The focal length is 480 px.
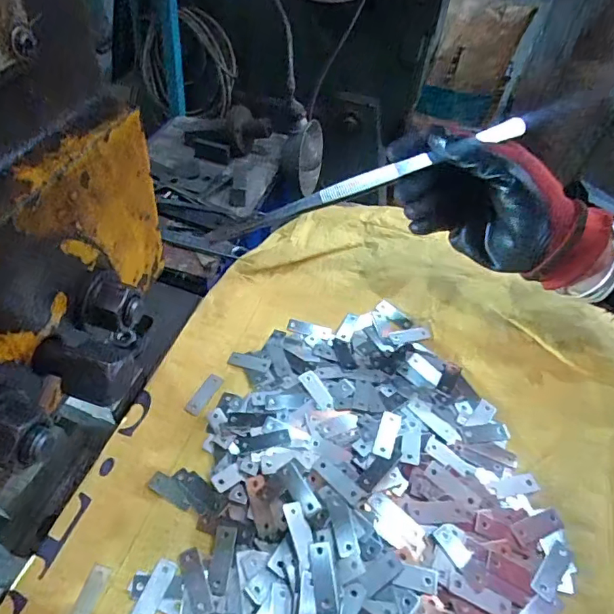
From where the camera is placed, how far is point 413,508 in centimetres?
31.2

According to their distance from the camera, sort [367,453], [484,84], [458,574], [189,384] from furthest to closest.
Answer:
[484,84], [189,384], [367,453], [458,574]

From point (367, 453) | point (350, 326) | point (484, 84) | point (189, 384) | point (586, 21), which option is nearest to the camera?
point (367, 453)

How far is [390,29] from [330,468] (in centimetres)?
103.8

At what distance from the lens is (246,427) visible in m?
0.340

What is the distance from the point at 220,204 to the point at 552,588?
0.708 metres

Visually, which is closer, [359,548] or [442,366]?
[359,548]

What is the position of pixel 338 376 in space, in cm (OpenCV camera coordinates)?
(2.3, 5.3, 37.9)

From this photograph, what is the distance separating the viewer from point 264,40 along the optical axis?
1.089 m

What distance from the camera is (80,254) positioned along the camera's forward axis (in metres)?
0.173

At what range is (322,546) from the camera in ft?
0.964

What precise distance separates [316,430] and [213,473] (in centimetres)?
7.5

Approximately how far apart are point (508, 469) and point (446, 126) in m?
1.489

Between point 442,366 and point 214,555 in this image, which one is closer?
point 214,555

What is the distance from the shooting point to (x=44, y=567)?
274 mm

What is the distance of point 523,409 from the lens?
375mm

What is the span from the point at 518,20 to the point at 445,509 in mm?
1484

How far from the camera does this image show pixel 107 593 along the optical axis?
275 mm

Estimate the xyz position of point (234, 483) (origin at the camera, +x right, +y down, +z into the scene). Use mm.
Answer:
(-48, 113, 316)

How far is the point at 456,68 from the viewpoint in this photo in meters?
1.463

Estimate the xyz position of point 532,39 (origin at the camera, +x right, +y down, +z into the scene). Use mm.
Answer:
(648, -778, 1429)

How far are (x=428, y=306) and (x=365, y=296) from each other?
55 millimetres

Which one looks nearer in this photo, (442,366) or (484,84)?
(442,366)
